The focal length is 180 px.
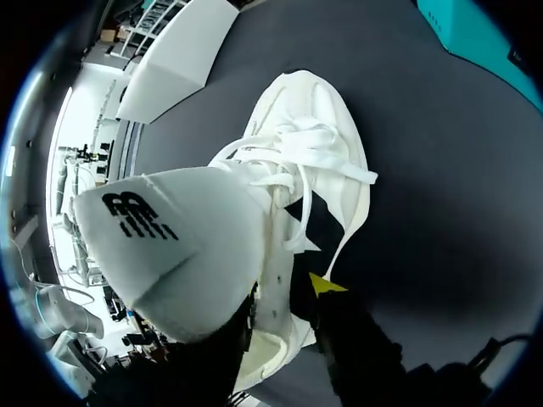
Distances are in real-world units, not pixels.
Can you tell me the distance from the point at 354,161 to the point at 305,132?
0.127 feet

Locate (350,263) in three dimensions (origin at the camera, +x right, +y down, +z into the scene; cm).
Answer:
(6.3, 5.1, 15.5)

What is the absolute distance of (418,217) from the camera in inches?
4.87

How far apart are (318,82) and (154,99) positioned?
41.3 centimetres

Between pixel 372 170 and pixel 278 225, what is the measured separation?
104 millimetres

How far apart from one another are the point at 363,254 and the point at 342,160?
0.09m

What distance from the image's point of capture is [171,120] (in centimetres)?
33.1

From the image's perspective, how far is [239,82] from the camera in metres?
0.22

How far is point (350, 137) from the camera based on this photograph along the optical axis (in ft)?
0.36

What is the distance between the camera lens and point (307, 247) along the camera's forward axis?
0.349 feet

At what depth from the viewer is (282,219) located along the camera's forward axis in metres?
0.10

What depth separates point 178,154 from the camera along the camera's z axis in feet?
0.99

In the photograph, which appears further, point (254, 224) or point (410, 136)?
point (410, 136)

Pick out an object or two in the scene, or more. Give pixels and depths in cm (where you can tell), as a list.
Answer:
- shoe [314,161]: 9.5 cm
- shoebox [479,38]

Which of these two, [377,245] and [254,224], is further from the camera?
[377,245]

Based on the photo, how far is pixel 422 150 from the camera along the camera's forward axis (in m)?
0.12

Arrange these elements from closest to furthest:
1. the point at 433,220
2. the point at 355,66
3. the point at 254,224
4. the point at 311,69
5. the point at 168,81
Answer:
the point at 254,224 < the point at 433,220 < the point at 355,66 < the point at 311,69 < the point at 168,81

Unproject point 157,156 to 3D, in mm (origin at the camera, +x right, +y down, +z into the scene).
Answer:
(-333, -137, 366)
